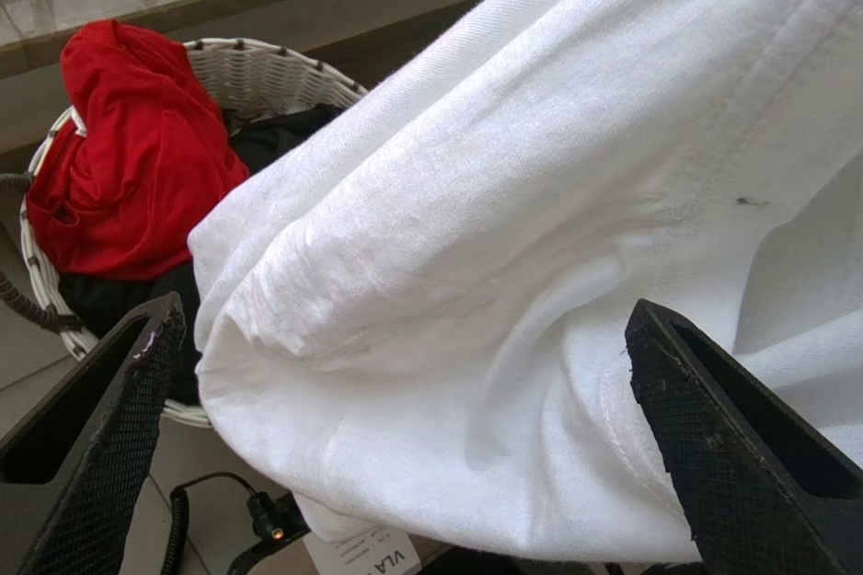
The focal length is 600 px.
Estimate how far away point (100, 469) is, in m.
0.08
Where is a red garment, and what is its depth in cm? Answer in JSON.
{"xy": [130, 182], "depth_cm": 47.3}
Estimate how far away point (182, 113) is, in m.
0.49
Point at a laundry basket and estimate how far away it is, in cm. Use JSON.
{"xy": [261, 79], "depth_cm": 60.7}
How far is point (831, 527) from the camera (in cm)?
7.1
